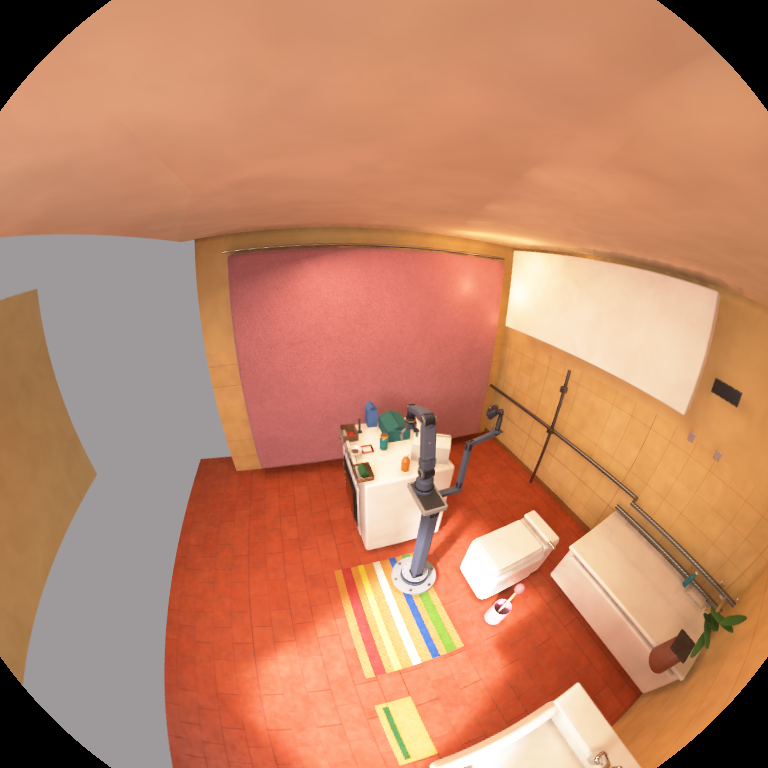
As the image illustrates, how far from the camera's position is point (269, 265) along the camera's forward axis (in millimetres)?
2061

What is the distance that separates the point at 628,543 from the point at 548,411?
5.464ft

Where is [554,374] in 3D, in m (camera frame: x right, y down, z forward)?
(1.799, -0.100, 2.627)

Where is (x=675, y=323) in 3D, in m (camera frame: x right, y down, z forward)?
(1.867, -0.387, 1.098)

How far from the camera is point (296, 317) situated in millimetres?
2318

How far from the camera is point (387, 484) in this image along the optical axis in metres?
1.867

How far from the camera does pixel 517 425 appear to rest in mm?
3263

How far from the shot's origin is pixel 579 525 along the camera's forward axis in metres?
2.241

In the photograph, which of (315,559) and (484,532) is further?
(484,532)

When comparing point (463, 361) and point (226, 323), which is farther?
point (463, 361)

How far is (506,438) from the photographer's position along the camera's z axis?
348.4cm

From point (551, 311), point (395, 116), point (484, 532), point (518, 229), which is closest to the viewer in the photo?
point (395, 116)

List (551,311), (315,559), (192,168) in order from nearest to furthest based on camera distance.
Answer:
1. (192,168)
2. (315,559)
3. (551,311)

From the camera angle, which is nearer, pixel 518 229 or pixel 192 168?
pixel 192 168

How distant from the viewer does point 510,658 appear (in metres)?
1.188

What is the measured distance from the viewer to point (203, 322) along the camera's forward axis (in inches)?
87.56

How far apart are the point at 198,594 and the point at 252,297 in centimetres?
254.7

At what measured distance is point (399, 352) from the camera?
2763 millimetres

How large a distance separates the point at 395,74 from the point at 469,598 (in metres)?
2.691

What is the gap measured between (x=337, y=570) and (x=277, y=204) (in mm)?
2570

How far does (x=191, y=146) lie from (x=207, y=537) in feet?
9.470

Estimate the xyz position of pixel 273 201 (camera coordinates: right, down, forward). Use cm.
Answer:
(-52.6, -86.9, 108.8)

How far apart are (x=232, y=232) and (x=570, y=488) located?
13.429ft
